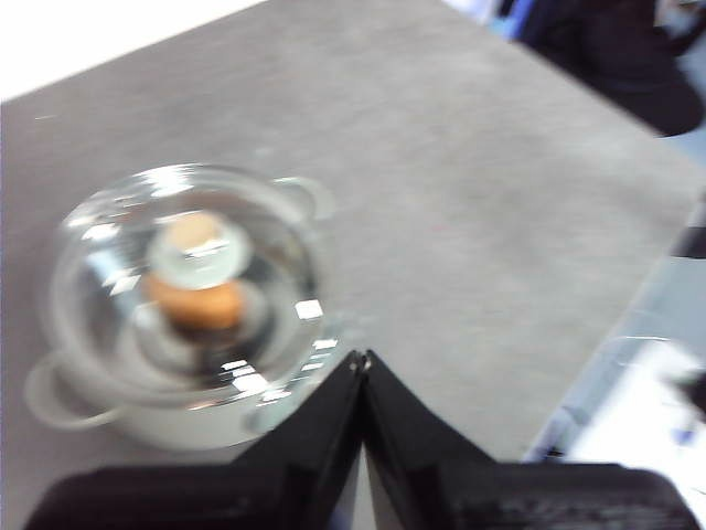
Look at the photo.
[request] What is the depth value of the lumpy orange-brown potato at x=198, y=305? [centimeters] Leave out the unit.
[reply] 46.6
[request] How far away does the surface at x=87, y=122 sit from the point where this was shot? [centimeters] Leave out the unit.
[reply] 68.4
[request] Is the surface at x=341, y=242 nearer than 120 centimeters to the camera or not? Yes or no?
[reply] yes
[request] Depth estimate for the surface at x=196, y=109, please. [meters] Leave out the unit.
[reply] 0.729
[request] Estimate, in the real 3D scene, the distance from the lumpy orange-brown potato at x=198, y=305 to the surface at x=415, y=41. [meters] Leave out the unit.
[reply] 0.671
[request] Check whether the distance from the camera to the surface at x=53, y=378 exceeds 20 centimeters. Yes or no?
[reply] yes
